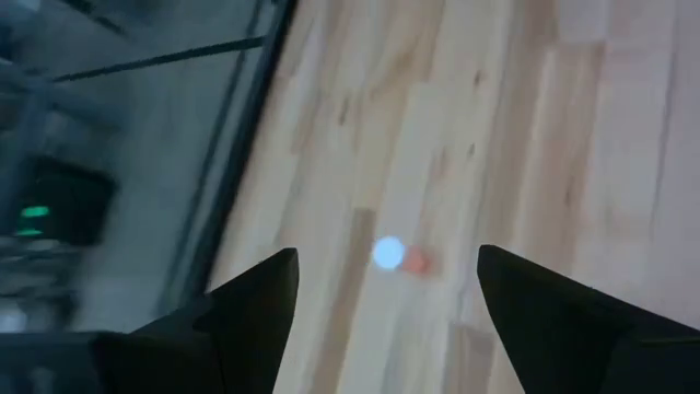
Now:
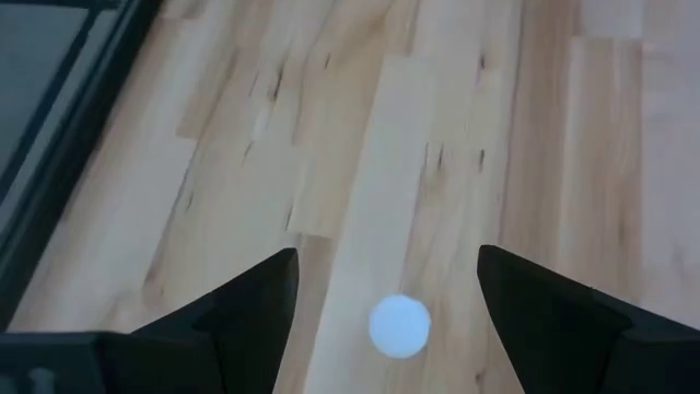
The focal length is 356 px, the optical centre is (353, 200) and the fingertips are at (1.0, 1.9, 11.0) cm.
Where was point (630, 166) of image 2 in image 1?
[580, 148]
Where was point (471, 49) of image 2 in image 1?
[470, 70]
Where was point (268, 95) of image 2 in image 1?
[338, 121]
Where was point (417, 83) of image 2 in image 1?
[431, 101]
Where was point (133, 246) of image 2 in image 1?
[268, 221]
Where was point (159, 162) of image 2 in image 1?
[280, 171]
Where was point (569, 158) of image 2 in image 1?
[535, 144]
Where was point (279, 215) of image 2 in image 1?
[345, 197]
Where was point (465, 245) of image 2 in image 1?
[457, 211]
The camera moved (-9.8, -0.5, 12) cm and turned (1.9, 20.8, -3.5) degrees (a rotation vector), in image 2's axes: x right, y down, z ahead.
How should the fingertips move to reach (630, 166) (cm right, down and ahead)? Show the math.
Same point in image 1: (580, 148)
Lens distortion: small
Corrected for the turn = (580, 148) rotated by (-1.9, -20.8, 3.5) degrees = (428, 175)
Shift in x = 428 − 630 = -202 px
Pixels from centre = 428 − 353 = 75 px
Depth = (focal length × move right − pixels from centre × move ahead) ÷ shift = (356 × (-9.8) − 75 × 12) ÷ (-202) = (-3488.8 − 900) ÷ (-202) = -4388.8 ÷ (-202) = 21.7 cm
Right of the camera ≈ 17.2 cm
Down from the camera ≈ -2.1 cm
From the fingertips = (right, down, depth) − fingertips = (17.2, -2.1, 21.7) − (1.0, 1.9, 11.0) = (16.2, -4.0, 10.7) cm
Would the fingertips close on that exact spot? no
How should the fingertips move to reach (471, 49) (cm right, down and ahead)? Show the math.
Same point in image 1: (470, 70)
Lens distortion: small
Corrected for the turn = (470, 70) rotated by (-1.9, -20.8, 3.5) degrees = (343, 93)
Shift in x = 343 − 471 = -128 px
Pixels from centre = 343 − 353 = -10 px
Depth = (focal length × move right − pixels from centre × move ahead) ÷ shift = (356 × (-9.8) − (-10) × 12) ÷ (-128) = (-3488.8 − (-120)) ÷ (-128) = -3368.8 ÷ (-128) = 26.3 cm
Right of the camera ≈ 8.9 cm
Down from the camera ≈ -11.3 cm
From the fingertips = (right, down, depth) − fingertips = (8.9, -11.3, 26.3) − (1.0, 1.9, 11.0) = (7.9, -13.2, 15.3) cm
Would the fingertips close on that exact spot? no
